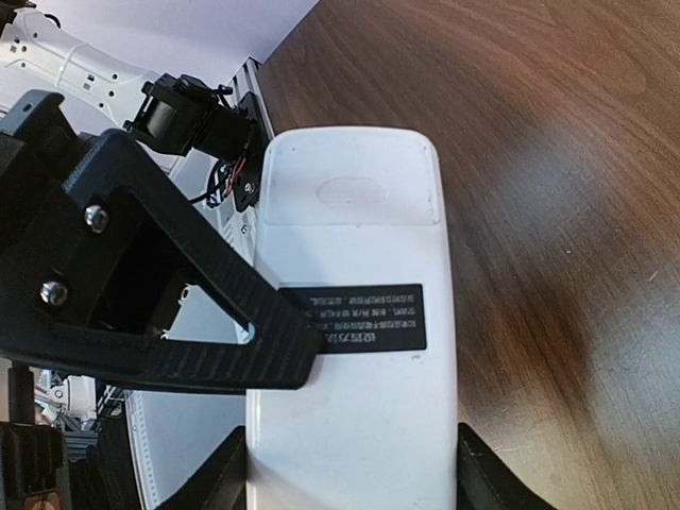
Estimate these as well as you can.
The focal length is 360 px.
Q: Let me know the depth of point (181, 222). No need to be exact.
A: The estimated depth of point (181, 222) from the camera is 0.08 metres.
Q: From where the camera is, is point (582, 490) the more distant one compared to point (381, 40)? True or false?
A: false
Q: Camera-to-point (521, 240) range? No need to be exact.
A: The estimated depth of point (521, 240) from the camera is 0.19 metres.
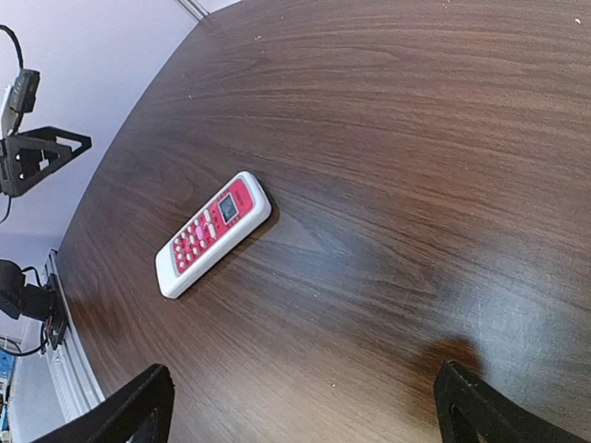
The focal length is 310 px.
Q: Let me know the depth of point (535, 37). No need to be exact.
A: The estimated depth of point (535, 37) from the camera is 0.18 metres.
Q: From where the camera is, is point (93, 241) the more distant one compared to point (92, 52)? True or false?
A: false
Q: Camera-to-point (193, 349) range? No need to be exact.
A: The estimated depth of point (193, 349) from the camera is 0.24 metres.
